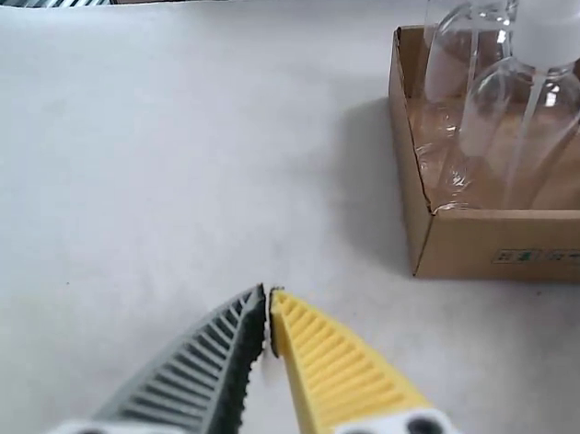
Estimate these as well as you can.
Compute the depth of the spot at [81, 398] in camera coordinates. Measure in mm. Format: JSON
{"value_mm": 189}
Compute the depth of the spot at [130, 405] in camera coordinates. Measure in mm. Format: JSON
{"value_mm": 80}
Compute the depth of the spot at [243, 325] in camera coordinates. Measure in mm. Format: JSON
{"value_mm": 110}
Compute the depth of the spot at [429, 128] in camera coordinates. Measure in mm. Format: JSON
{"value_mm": 254}
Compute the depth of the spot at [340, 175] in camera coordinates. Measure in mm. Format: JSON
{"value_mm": 251}
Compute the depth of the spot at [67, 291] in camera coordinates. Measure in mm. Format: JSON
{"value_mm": 224}
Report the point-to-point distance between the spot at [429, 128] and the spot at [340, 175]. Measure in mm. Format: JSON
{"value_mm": 62}
